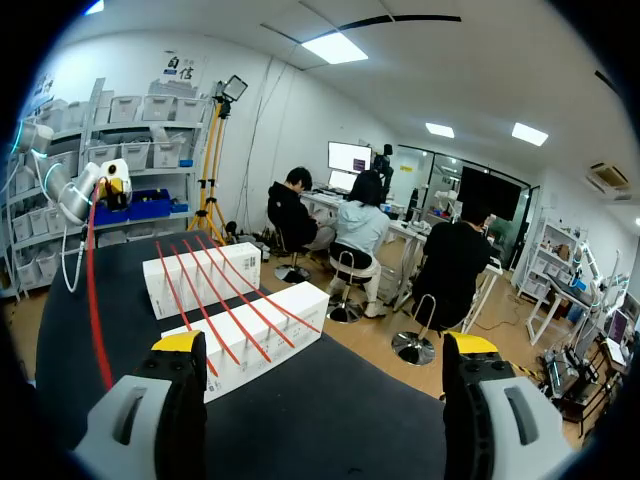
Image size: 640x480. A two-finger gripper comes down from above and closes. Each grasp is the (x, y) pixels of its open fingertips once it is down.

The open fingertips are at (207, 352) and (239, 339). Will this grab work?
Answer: Yes

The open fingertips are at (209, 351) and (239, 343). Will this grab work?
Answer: Yes

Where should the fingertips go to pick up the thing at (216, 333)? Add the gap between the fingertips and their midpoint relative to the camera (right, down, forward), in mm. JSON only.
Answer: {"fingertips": [[213, 348], [233, 340]], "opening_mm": 29, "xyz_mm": [-124, 122, 215]}

